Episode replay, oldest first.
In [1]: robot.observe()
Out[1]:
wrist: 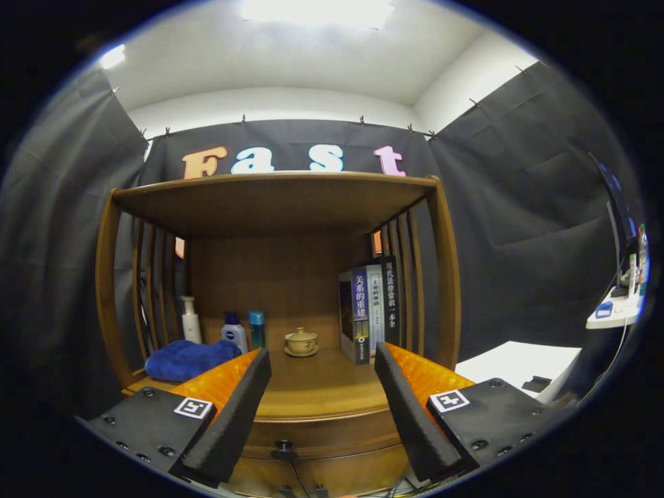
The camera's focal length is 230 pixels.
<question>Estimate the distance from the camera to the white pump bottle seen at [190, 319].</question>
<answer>46.7 cm</answer>
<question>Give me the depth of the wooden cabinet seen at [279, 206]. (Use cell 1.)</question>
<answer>41.2 cm</answer>
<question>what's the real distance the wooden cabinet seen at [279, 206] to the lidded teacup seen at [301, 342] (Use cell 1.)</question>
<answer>36.6 cm</answer>
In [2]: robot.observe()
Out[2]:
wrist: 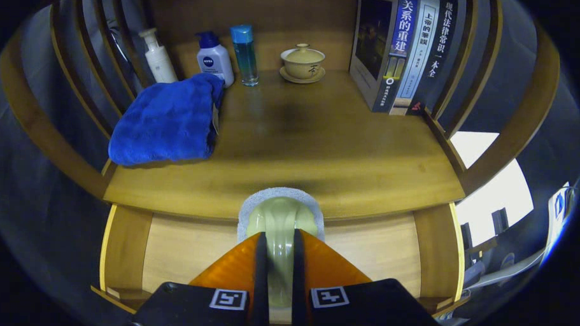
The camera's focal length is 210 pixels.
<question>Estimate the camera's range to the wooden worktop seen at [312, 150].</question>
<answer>28.3 cm</answer>
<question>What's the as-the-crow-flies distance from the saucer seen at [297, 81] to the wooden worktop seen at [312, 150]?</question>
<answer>18.7 cm</answer>
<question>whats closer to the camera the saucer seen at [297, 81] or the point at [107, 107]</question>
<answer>the point at [107, 107]</answer>
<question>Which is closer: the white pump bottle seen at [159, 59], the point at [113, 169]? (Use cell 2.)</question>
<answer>the point at [113, 169]</answer>
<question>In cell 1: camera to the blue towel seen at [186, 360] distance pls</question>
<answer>31.5 cm</answer>
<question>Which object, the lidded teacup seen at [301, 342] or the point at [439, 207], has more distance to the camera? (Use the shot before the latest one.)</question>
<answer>the lidded teacup seen at [301, 342]</answer>
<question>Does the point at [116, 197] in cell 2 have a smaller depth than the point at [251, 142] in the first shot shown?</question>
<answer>yes</answer>
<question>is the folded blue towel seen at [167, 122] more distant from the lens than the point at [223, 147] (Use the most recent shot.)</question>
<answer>no</answer>
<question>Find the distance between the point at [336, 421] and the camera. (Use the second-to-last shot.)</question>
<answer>23.2 cm</answer>
